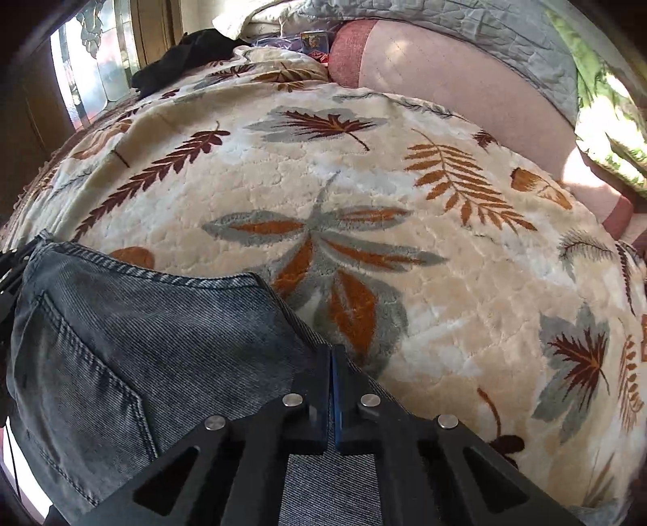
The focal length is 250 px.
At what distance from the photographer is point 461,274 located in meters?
0.161

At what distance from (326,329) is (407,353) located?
0.049 metres

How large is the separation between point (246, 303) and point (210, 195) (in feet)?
0.399

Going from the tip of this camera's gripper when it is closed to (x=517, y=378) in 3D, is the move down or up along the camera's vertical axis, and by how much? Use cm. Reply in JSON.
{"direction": "down", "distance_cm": 2.7}

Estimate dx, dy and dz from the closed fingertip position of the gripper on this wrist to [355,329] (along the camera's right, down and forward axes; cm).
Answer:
(1.5, -1.1, 0.9)

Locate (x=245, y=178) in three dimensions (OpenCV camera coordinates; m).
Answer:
(-0.071, -0.092, 0.191)

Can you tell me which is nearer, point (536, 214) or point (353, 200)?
point (353, 200)

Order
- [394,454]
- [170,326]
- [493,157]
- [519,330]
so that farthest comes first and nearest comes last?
[493,157] → [519,330] → [170,326] → [394,454]

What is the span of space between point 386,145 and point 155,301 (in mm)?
256

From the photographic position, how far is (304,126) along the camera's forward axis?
245mm

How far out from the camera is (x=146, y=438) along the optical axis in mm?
78

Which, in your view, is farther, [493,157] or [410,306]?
[493,157]

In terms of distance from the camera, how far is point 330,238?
0.167m

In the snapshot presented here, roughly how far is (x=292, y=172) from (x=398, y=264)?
0.121 metres

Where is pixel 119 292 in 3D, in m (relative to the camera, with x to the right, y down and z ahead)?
(-0.115, 0.004, 0.101)

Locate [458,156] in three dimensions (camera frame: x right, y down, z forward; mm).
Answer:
(159, -157, 243)

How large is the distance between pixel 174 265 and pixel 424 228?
0.606 feet

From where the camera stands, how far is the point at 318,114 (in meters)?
0.267

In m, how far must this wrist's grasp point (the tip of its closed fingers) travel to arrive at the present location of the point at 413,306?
0.060

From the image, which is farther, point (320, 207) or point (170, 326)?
point (320, 207)

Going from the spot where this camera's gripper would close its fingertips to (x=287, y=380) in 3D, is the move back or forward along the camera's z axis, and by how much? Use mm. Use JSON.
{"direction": "back", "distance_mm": 23}

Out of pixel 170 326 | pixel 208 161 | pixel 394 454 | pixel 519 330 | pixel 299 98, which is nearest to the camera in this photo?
pixel 394 454

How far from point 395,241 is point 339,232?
0.040m

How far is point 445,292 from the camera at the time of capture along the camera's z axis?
15.4 cm

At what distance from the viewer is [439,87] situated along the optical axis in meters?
0.316

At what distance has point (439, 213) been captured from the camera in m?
0.188

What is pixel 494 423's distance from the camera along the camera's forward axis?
11.2 cm
